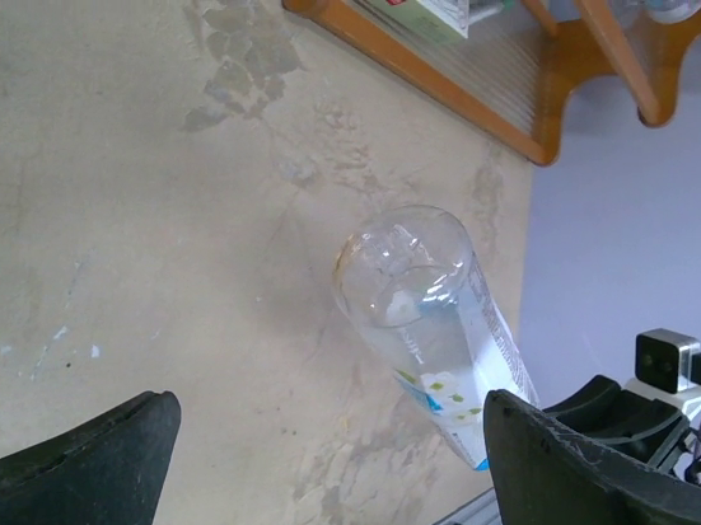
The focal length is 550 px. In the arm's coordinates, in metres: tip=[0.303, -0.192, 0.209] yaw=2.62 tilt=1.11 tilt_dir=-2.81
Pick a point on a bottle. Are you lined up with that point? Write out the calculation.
Bottle: at (409, 282)
Spot straight below the gripper: (15, 333)
Gap right in the picture ≈ 0.088 m
Gap up in the picture ≈ 0.028 m
Picture right, in the arm's axes = (cos(yaw), sin(yaw)) = (cos(2.62), sin(2.62)) = (-0.867, 0.498)
Picture up, in the arm's axes = (-sin(yaw), cos(yaw)) = (-0.498, -0.867)
Move = gap right · picture right + gap up · picture up = 0.088 · (-0.867, 0.498) + 0.028 · (-0.498, -0.867) = (-0.090, 0.020) m
New position = tip + move = (0.303, -0.192) + (-0.090, 0.020) = (0.213, -0.172) m
Distance to move = √((-0.090)² + 0.020²) = 0.092 m
Lined up (within 0.02 m)? 0.092 ≥ 0.02, so no
